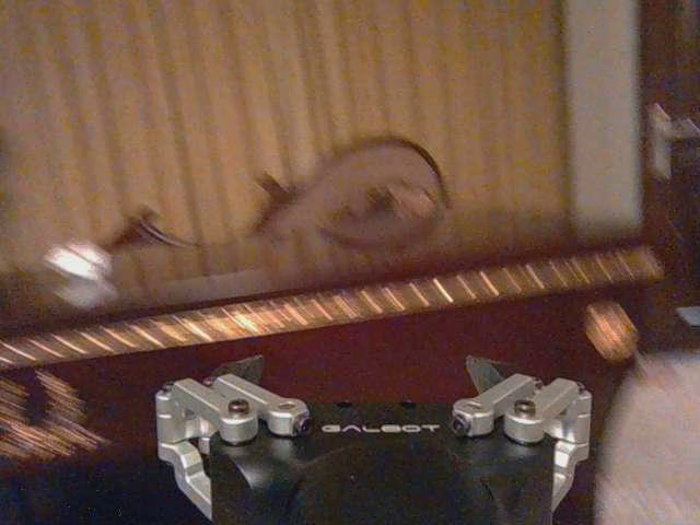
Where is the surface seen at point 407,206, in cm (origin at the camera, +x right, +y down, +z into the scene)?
(23.6, -22.5, 162.7)

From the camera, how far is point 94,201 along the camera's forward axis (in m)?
2.060

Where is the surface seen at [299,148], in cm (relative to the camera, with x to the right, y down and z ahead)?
(-23.0, -58.7, 214.0)

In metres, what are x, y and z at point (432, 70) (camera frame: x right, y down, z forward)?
(0.450, -1.004, 2.191)

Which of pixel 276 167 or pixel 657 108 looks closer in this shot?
pixel 657 108

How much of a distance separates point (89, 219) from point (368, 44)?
5.314 ft

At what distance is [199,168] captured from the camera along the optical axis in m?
2.105

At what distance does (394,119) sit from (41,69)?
167.8 centimetres

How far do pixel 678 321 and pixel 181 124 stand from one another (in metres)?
2.361

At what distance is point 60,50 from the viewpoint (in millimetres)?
1937

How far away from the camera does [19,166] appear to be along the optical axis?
2.014 meters

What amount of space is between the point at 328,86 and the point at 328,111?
114 mm

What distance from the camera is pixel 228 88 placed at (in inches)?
81.36

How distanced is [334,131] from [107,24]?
1.145 metres

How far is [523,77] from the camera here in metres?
2.221

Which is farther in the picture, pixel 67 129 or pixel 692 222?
pixel 67 129

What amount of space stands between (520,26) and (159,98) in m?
1.851

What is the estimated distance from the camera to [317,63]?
2.094 m

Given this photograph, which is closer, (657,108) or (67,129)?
(657,108)

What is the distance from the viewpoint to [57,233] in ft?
6.767

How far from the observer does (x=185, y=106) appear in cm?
204.9
